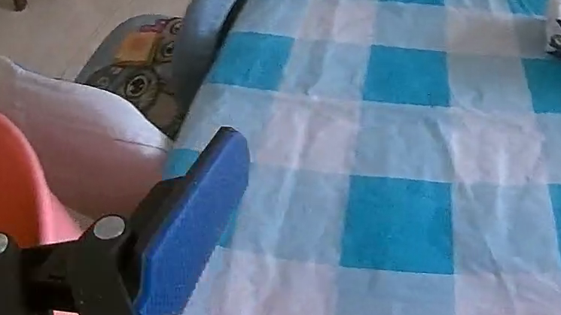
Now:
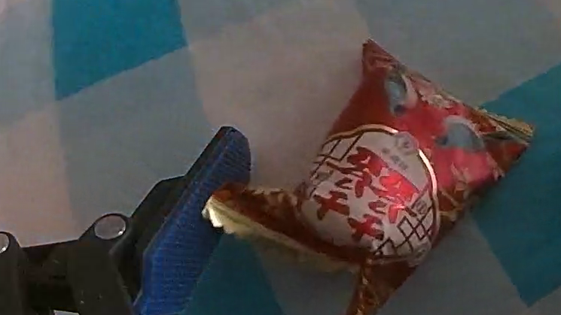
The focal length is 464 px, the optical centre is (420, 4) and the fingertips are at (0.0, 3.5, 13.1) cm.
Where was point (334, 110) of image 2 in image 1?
out of view
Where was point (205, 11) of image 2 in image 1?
[470, 256]
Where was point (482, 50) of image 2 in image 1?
out of view
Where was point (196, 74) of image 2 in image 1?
[455, 295]
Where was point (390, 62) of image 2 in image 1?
out of view
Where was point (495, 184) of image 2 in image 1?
out of view
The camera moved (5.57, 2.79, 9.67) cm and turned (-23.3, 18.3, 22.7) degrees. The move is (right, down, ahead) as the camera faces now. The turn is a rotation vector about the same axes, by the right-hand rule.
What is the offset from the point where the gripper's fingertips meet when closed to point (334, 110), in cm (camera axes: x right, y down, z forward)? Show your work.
In image 1: out of view, so can't triangulate
Depth ~ 12.6 cm
Right of the camera = (x - centre x) * depth / focal length = (334 - 420) * 12.6 / 464 = -2.3 cm
Down from the camera = (y - centre y) * depth / focal length = (110 - 4) * 12.6 / 464 = 2.9 cm
Offset = (right, down, depth) - fingertips = (-2.3, 2.9, 12.6) - (0.0, 3.5, 13.1) = (-2.3, -0.6, -0.5) cm
Would the fingertips close on that exact spot? maybe
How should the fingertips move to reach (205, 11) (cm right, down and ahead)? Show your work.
In image 1: (470, 256)
Lens distortion: too large to triangulate
Depth ~ 14.2 cm
Right of the camera ~ -7.1 cm
Down from the camera ~ 0.3 cm
Offset = (right, down, depth) - fingertips = (-7.1, 0.3, 14.2) - (0.0, 3.5, 13.1) = (-7.1, -3.2, 1.1) cm
Would the fingertips close on that exact spot? no
